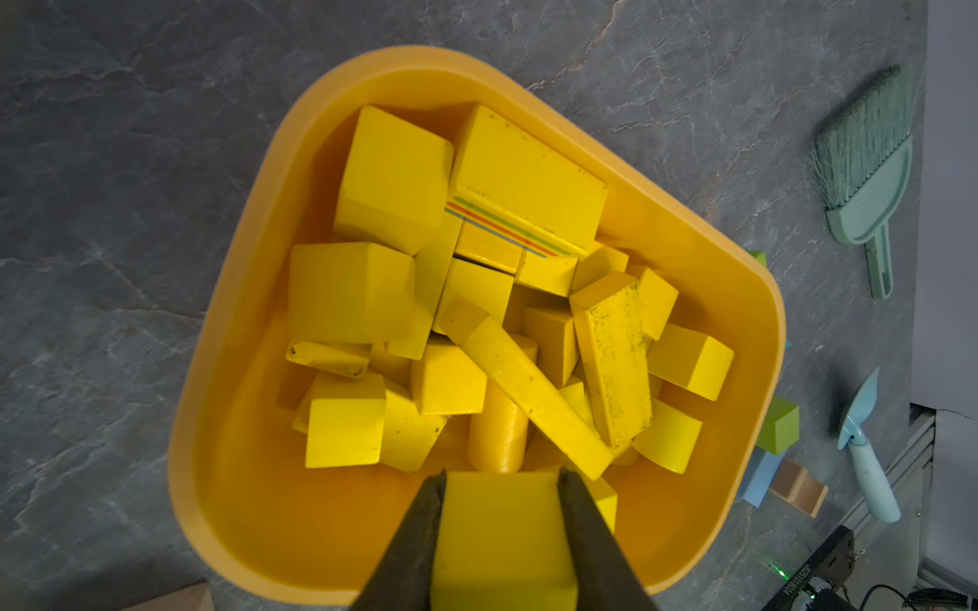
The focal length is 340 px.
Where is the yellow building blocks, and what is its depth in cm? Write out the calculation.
Position in the image: (349, 290)
Edge pixels: (350, 243), (350, 342)
Apparent span = 342 - 243 = 99 px
True span: about 2.9 cm
Depth = focal length * true span / apparent span = 340 * 2.9 / 99 = 10.0 cm
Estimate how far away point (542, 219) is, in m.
0.121
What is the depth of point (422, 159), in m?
0.106
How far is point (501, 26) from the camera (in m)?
0.167
